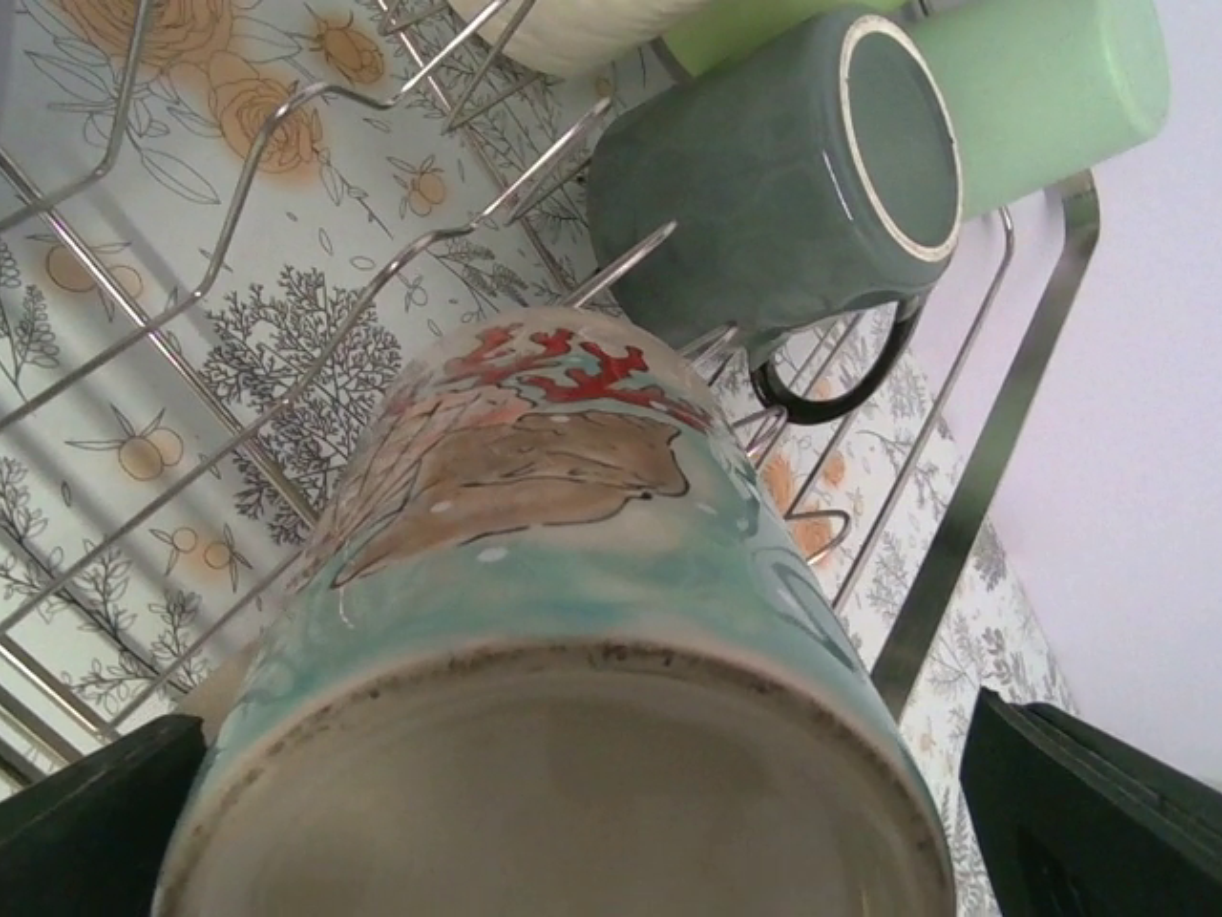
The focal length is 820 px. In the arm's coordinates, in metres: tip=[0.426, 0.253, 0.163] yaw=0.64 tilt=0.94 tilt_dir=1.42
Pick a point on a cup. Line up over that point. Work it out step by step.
Cup: pixel (554, 725)
Where the gripper would land: (612, 757)
Gap right in the picture ≈ -0.024 m
Gap up in the picture ≈ 0.008 m
Picture right, in the arm's axes = (cos(yaw), sin(yaw)) = (cos(0.64), sin(0.64)) = (0.802, 0.597)
Picture up, in the arm's axes = (-sin(yaw), cos(yaw)) = (-0.597, 0.802)
Move = gap right × picture right + gap up × picture up = -0.024 × (0.802, 0.597) + 0.008 × (-0.597, 0.802) = (-0.024, -0.008) m
Target = tip + move = (0.426, 0.253) + (-0.024, -0.008) = (0.402, 0.245) m
Distance to move = √((-0.024)² + (-0.008)²) = 0.025 m
Lined up before the move (within 0.02 m)? 0.025 ≥ 0.02, so no
